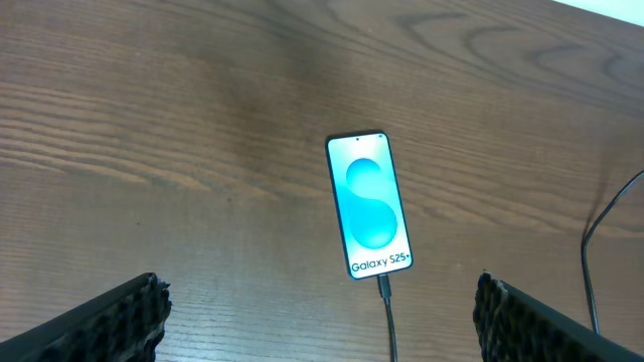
Prompt: Is it pixel (546, 199) or pixel (65, 236) that's closer to the camera?
Response: pixel (65, 236)

Prompt: Judging by depth only, is pixel (437, 253) nearer to the viewer than pixel (509, 39)? Answer yes or no.
Response: yes

Prompt: Estimate the distance that separates pixel (415, 328) and pixel (546, 199).
Response: approx. 24.8 centimeters

Prompt: Estimate how far from the lens pixel (468, 119) is.
Response: approx. 42.2 centimeters

Prompt: How far from pixel (200, 149) is pixel (509, 39)?
Response: approx. 44.1 centimeters

Prompt: distance camera pixel (415, 328)
Response: approx. 36.2 centimeters

Prompt: How far does pixel (437, 253) sit from pixel (468, 119)?
Response: approx. 17.9 centimeters

